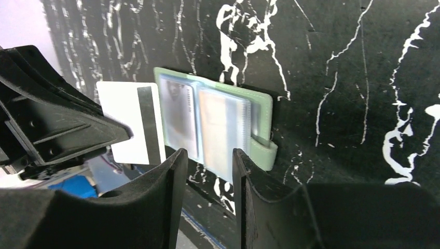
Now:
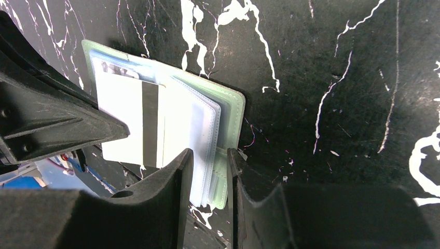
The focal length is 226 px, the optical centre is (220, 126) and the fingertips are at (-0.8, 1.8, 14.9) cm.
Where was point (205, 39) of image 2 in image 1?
[238, 63]
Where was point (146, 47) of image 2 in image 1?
[193, 68]
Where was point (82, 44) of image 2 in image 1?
[153, 70]
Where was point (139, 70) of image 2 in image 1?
[192, 84]
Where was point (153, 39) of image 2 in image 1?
[199, 62]
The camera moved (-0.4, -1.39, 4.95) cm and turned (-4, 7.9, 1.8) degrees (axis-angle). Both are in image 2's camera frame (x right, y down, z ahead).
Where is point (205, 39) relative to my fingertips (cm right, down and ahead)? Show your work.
In image 1: (238, 63)
Lens distortion: small
Without the rotation = (238, 63) rotated by (4, -7.9, -1.8) degrees = (205, 46)
Shift in y = 46 - 39 = 7 px, too small to triangulate
Estimated depth: about 13.4 cm
Right of the camera = (x - centre x) * depth / focal length = (205 - 220) * 13.4 / 226 = -0.9 cm
Down from the camera = (y - centre y) * depth / focal length = (39 - 126) * 13.4 / 226 = -5.2 cm
From the fingertips = (right, down, depth) - fingertips = (-0.9, -5.2, 13.4) - (-0.8, 1.8, 14.9) = (-0.1, -7.0, -1.5) cm
Would closing now pinch that exact spot? no
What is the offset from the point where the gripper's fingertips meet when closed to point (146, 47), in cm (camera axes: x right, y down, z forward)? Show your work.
In image 1: (193, 68)
Lens distortion: small, but the point shifts too little to triangulate reliably
Estimated depth: about 16.6 cm
Right of the camera = (x - centre x) * depth / focal length = (146 - 220) * 16.6 / 226 = -5.4 cm
Down from the camera = (y - centre y) * depth / focal length = (47 - 126) * 16.6 / 226 = -5.8 cm
From the fingertips = (right, down, depth) - fingertips = (-5.4, -5.8, 16.6) - (-0.8, 1.8, 14.9) = (-4.6, -7.6, 1.7) cm
Would closing now pinch that exact spot? no
